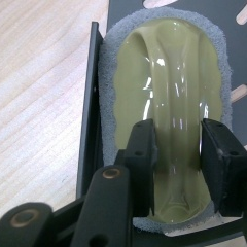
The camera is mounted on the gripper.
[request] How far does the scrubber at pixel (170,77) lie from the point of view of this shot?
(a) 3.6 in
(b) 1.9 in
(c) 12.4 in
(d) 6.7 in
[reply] a
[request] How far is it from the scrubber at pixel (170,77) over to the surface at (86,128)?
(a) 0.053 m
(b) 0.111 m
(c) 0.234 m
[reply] a
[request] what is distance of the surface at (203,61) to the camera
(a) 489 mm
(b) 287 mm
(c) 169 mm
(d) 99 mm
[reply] d
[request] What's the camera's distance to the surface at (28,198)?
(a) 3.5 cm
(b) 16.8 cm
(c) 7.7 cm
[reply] b
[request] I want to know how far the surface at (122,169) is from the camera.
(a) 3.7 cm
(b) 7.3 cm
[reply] b
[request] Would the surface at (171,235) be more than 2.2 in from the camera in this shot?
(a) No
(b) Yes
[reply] b
